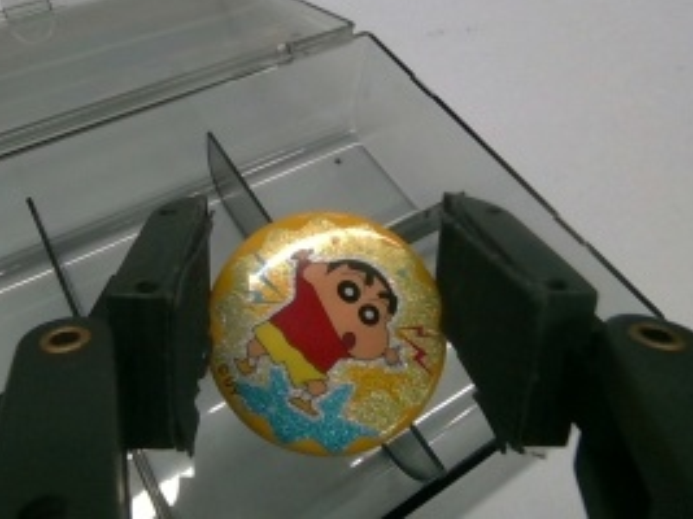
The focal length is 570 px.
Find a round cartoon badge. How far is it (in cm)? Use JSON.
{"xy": [330, 346], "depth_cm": 8.8}
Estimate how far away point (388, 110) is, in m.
0.195
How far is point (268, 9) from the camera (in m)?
0.242
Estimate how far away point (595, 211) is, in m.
0.208
